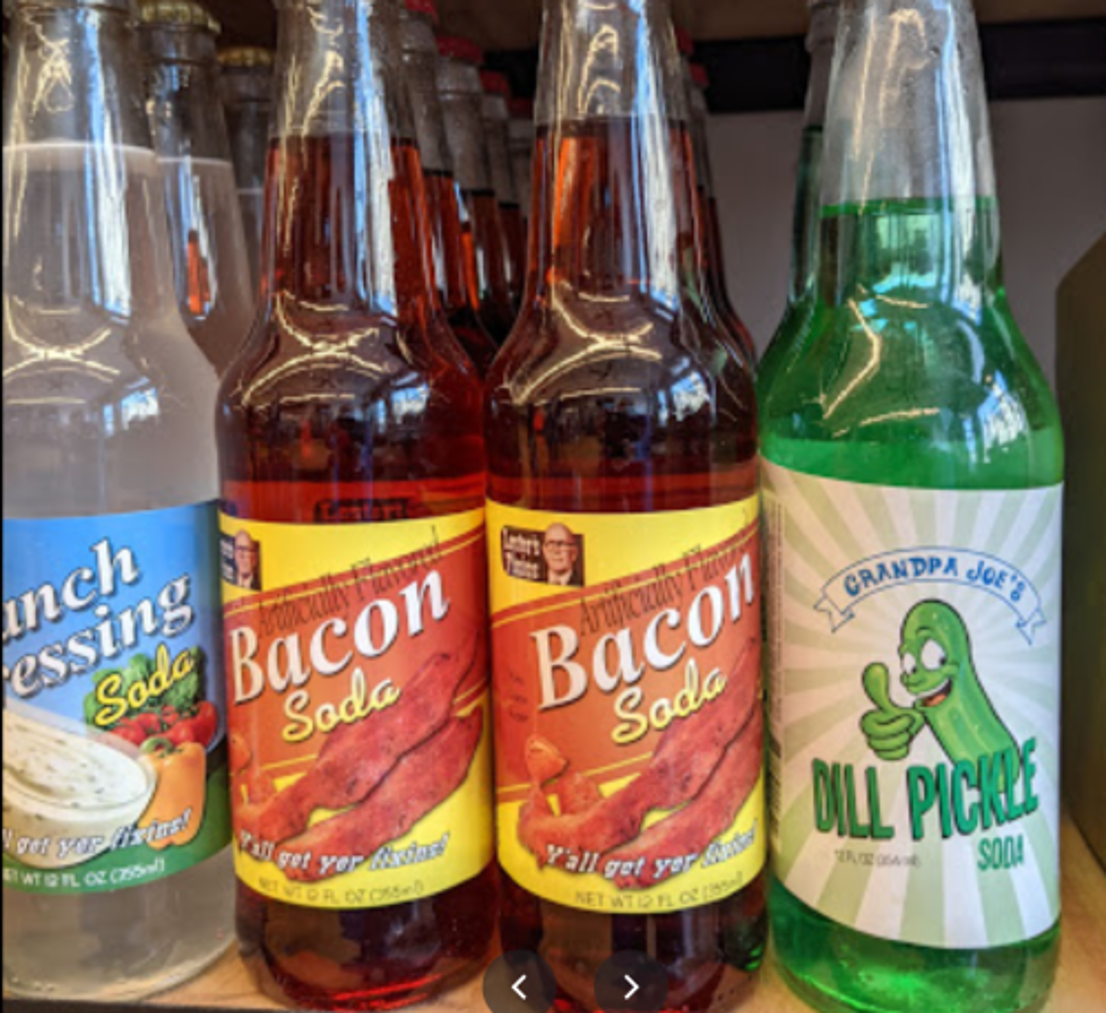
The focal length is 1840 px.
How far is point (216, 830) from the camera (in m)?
0.404
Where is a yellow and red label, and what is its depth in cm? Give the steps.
Location: (630, 705)
Opposite edges: (621, 515), (639, 909)
Apparent size = √((639 − 621)² + (909 − 515)²) = 394 px
Physical size ≈ 8.0 cm
Distance = focal length × physical size ÷ apparent size = 1840 × 8.0 ÷ 394 = 37.4 cm
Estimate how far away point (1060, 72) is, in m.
0.544
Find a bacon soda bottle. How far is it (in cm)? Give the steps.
Location: (475, 185)
Opposite edges: (453, 36), (502, 342)
Apparent size = √((502 − 453)² + (342 − 36)²) = 310 px
Physical size ≈ 8.7 cm
Distance = focal length × physical size ÷ apparent size = 1840 × 8.7 ÷ 310 = 51.6 cm
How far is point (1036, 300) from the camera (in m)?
0.559
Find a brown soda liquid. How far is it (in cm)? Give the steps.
Location: (353, 482)
Opposite edges: (340, 136), (373, 1007)
Apparent size = √((373 − 340)² + (1007 − 136)²) = 872 px
Physical size ≈ 18.4 cm
Distance = focal length × physical size ÷ apparent size = 1840 × 18.4 ÷ 872 = 38.8 cm
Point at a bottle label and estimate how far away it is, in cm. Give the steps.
Location: (916, 708)
Opposite edges: (894, 490), (943, 947)
Apparent size = √((943 − 894)² + (947 − 490)²) = 460 px
Physical size ≈ 9.2 cm
Distance = focal length × physical size ÷ apparent size = 1840 × 9.2 ÷ 460 = 36.8 cm
